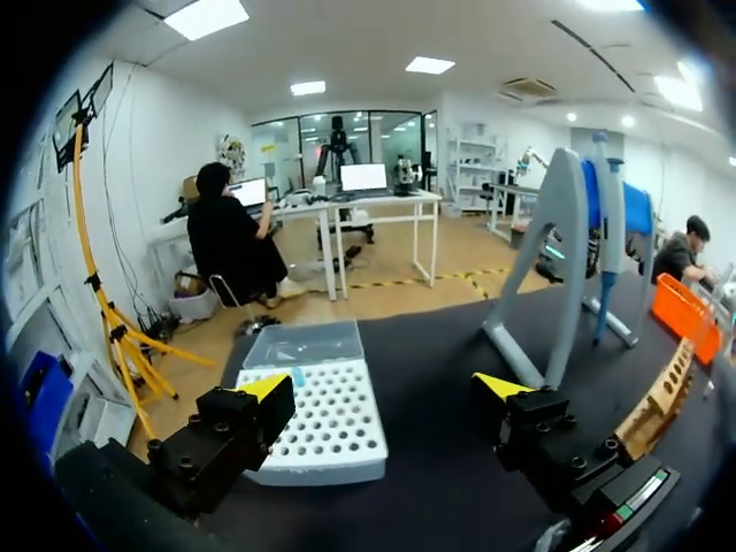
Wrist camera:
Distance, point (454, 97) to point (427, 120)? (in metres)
That's roughly 1.320 metres.
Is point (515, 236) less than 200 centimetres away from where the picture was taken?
No.
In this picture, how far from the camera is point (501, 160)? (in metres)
Approximately 4.090 metres.
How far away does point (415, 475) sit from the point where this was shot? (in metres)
I'd say 0.175 metres.
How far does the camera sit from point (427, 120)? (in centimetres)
468.0 centimetres.
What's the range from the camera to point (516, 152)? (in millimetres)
Approximately 4017 millimetres.
